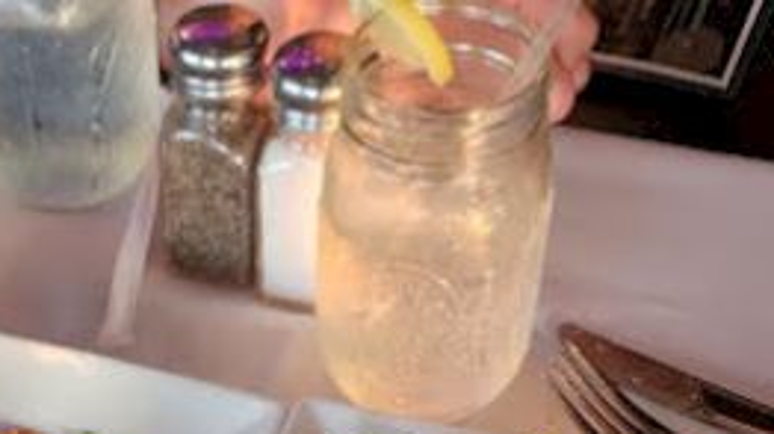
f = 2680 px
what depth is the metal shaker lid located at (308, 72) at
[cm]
Around 87.8 cm.
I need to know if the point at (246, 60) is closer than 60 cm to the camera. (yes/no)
No.
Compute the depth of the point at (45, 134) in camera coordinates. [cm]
Around 98.1 cm.
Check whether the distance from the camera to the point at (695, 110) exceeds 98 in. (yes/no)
No.
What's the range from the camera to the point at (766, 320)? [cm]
Around 92.8 cm.
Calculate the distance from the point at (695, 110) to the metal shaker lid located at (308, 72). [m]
Around 0.325 m.
